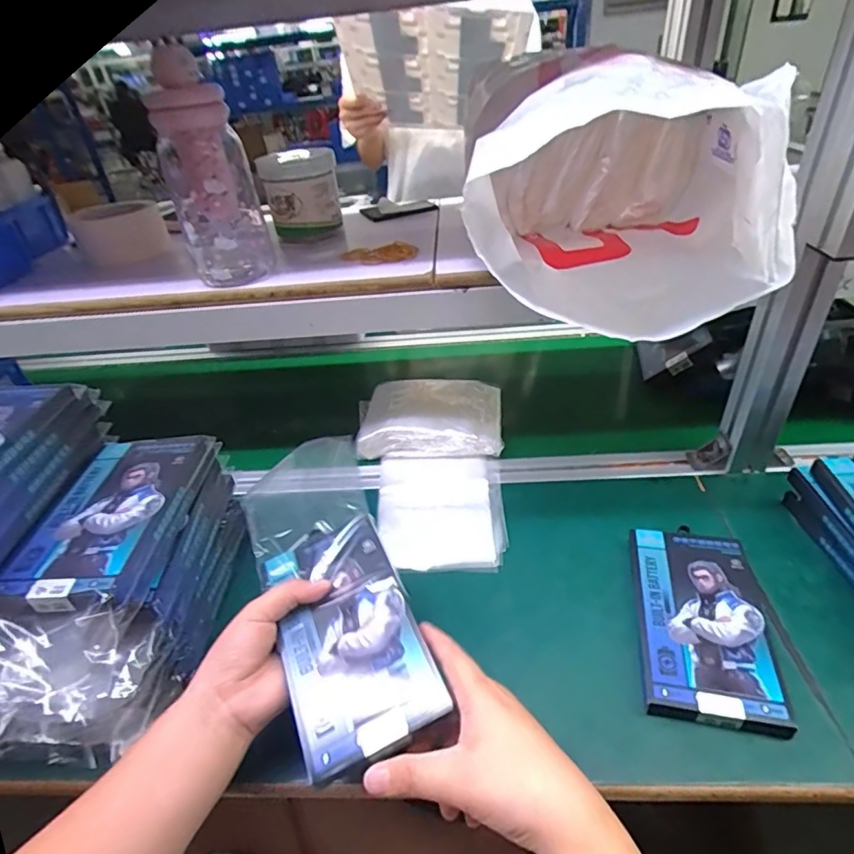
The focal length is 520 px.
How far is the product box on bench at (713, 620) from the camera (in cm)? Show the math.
Endpoints: (716, 537), (716, 726)
Physical span ≈ 15.4 cm
Apparent span = 726 - 537 = 189 px
Depth = focal length * physical span / apparent span = 520 * 15.4 / 189 = 42.4 cm
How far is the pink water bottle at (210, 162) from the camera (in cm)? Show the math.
Endpoints: (162, 39), (244, 285)
Physical span ≈ 25.0 cm
Apparent span = sqrt((244 - 162)^2 + (285 - 39)^2) = 259 px
Depth = focal length * physical span / apparent span = 520 * 25.0 / 259 = 50.2 cm
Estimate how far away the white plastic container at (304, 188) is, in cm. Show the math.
Endpoints: (294, 149), (308, 240)
Physical span ≈ 10.7 cm
Apparent span = sqrt((308 - 294)^2 + (240 - 149)^2) = 92 px
Depth = focal length * physical span / apparent span = 520 * 10.7 / 92 = 60.5 cm
